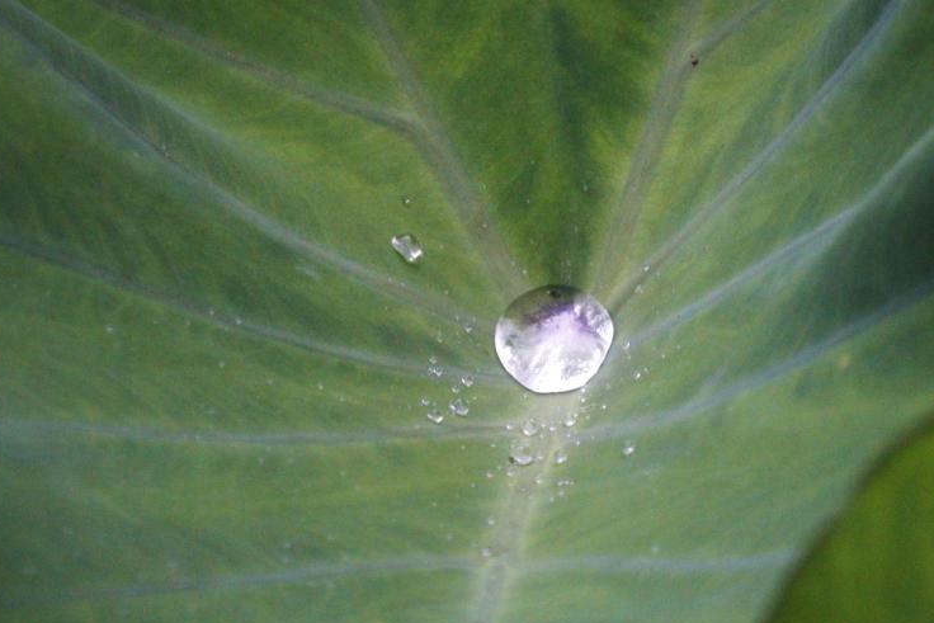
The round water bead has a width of 0.6 in.
